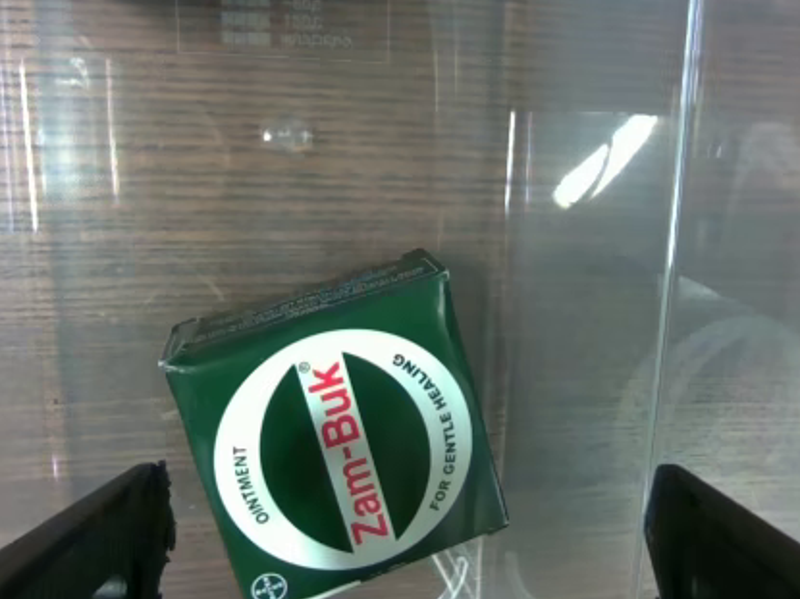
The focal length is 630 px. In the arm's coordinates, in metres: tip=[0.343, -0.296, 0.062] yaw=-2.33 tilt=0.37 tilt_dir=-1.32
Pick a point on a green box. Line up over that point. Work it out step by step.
Green box: at (320, 380)
Where the gripper would land: (378, 422)
Error right in the picture: about -0.011 m
Error up in the picture: about 0.009 m
Picture right, in the arm's axes = (cos(yaw), sin(yaw)) = (cos(-2.33), sin(-2.33)) = (-0.688, -0.725)
Picture up, in the arm's axes = (-sin(yaw), cos(yaw)) = (0.725, -0.688)
Move = error right * picture right + error up * picture up = -0.011 * (-0.688, -0.725) + 0.009 * (0.725, -0.688) = (0.014, 0.002) m
Goal = tip + move = (0.343, -0.296) + (0.014, 0.002) = (0.357, -0.294) m
Distance to move = sqrt(0.014^2 + 0.002^2) = 0.014 m
Lined up before the move (within 0.02 m)? 0.014 < 0.02, so yes
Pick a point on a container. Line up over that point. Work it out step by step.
Container: at (101, 160)
Where the gripper would land: (378, 422)
Error right in the picture: about -0.059 m
Error up in the picture: about 0.052 m
Picture right, in the arm's axes = (cos(yaw), sin(yaw)) = (cos(-2.33), sin(-2.33)) = (-0.688, -0.725)
Picture up, in the arm's axes = (-sin(yaw), cos(yaw)) = (0.725, -0.688)
Move = error right * picture right + error up * picture up = -0.059 * (-0.688, -0.725) + 0.052 * (0.725, -0.688) = (0.078, 0.007) m
Goal = tip + move = (0.343, -0.296) + (0.078, 0.007) = (0.421, -0.289) m
Distance to move = sqrt(0.078^2 + 0.007^2) = 0.078 m
Lined up before the move (within 0.02 m)? 0.078 >= 0.02, so no
